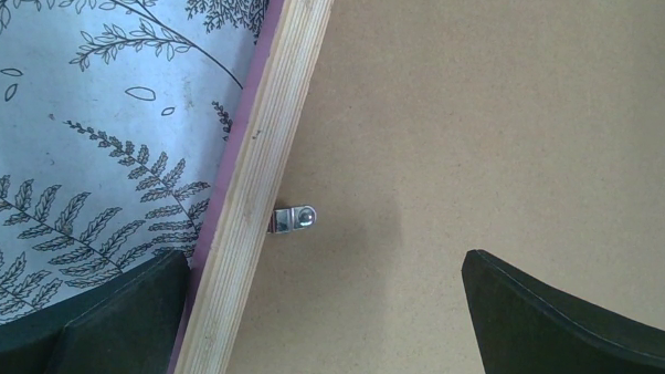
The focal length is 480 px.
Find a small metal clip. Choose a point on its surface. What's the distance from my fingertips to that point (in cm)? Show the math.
Where the fingertips would meet: pixel (327, 255), depth ≈ 14.9 cm
Small metal clip: pixel (292, 218), depth ≈ 16.1 cm
Ahead = object depth − fingertip depth = 16.1 − 14.9 = 1.2 cm
Right of the fingertips ≈ -1.2 cm
Down from the fingertips ≈ -1.1 cm
Straight-line distance = √(ahead² + right² + down²) = √(1.2² + (-1.2)² + (-1.1)²) = 2.0 cm
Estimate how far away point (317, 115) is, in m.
0.163
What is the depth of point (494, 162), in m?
0.201
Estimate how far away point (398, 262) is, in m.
0.185
